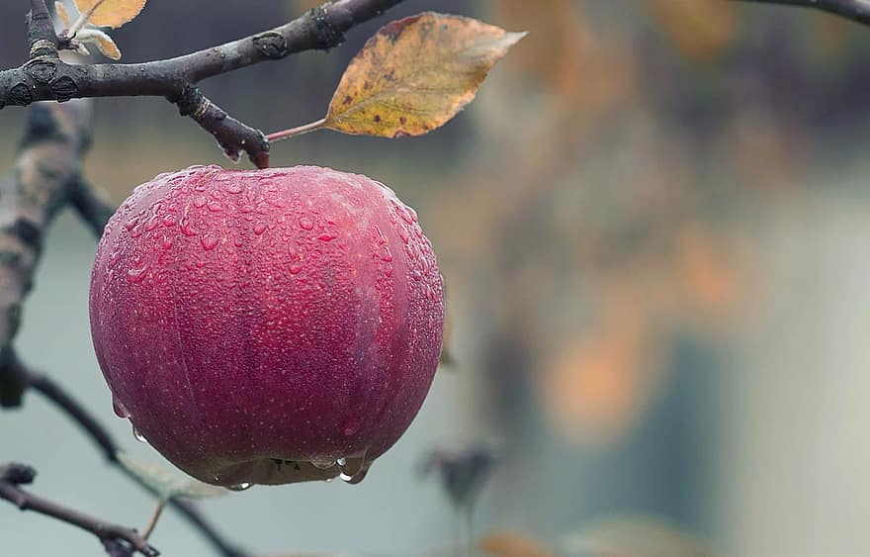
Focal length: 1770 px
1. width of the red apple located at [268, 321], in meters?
Around 0.077 meters across.
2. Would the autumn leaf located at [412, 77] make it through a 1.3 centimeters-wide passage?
No
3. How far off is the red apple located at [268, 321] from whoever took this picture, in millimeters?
That's 375 millimeters.
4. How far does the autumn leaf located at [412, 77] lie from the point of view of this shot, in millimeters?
It's 399 millimeters away.
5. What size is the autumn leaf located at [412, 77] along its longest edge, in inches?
Around 2.4 inches long.
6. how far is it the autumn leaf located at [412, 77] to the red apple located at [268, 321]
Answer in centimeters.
Roughly 6.7 centimeters in a straight line.
